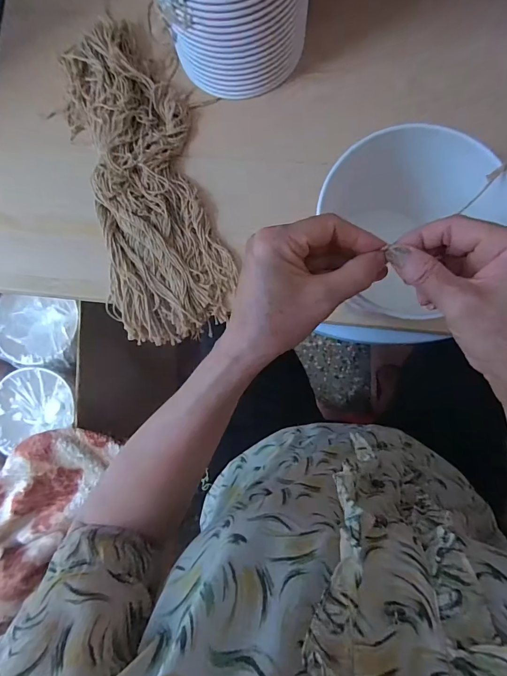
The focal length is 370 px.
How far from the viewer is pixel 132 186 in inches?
17.95

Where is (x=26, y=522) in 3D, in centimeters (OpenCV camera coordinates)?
(-37.6, 30.5, 61.4)

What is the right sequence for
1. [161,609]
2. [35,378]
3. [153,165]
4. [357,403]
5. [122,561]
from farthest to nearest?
[357,403] → [35,378] → [153,165] → [122,561] → [161,609]

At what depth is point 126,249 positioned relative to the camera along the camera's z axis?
1.498 ft

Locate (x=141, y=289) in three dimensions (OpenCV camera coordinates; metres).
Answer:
(-0.134, -0.057, 0.443)

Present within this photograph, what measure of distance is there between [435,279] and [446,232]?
0.037 metres

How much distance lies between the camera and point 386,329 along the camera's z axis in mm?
434

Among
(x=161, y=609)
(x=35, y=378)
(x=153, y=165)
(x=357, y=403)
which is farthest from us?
(x=357, y=403)

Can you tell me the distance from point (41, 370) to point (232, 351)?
0.570 meters

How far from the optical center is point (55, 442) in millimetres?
616

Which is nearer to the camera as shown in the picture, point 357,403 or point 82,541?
point 82,541

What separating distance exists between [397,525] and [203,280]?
1.049 feet

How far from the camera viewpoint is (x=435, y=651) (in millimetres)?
189

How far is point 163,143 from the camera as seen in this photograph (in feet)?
1.535

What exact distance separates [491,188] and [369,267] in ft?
0.506

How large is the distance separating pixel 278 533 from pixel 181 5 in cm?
48.1

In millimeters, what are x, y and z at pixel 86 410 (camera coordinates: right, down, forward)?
(-306, 133, 679)

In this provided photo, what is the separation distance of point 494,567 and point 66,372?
68.1cm

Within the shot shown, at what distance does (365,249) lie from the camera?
0.265m

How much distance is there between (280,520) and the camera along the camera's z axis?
0.253 metres

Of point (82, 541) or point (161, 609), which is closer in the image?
point (161, 609)

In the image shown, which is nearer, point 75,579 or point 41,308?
point 75,579

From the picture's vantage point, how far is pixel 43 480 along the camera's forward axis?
1.991 feet
